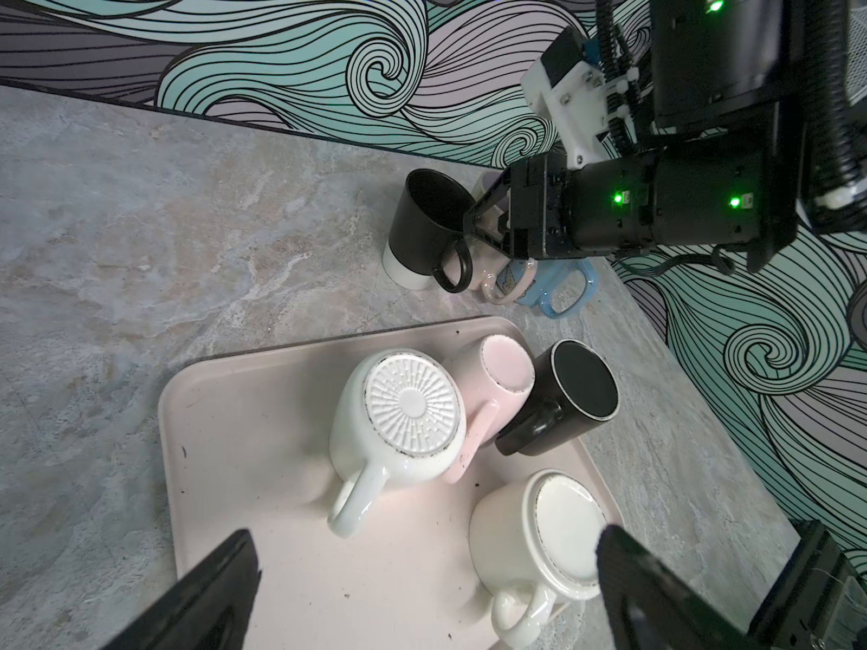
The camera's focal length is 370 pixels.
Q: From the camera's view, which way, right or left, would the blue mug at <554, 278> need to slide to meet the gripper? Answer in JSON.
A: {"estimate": "left"}
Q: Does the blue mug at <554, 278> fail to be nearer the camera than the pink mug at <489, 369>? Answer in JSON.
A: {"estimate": "yes"}
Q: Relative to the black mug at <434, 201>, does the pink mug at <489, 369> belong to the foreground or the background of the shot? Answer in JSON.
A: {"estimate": "the foreground"}
